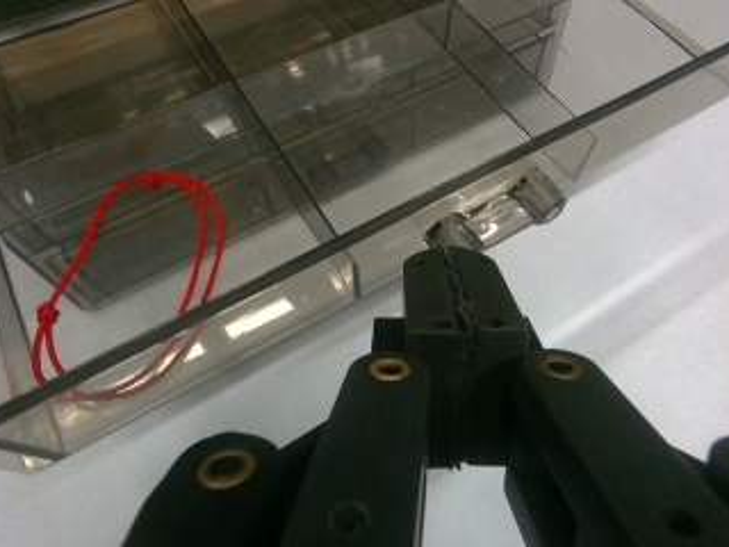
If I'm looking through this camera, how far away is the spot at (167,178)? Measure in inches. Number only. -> 6.7
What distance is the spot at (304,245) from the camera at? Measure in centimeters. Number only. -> 21.2
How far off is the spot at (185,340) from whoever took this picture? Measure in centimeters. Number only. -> 9.5
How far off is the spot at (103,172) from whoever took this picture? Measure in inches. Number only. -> 6.4
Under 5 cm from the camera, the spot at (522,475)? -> no
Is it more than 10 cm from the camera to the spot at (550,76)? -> yes
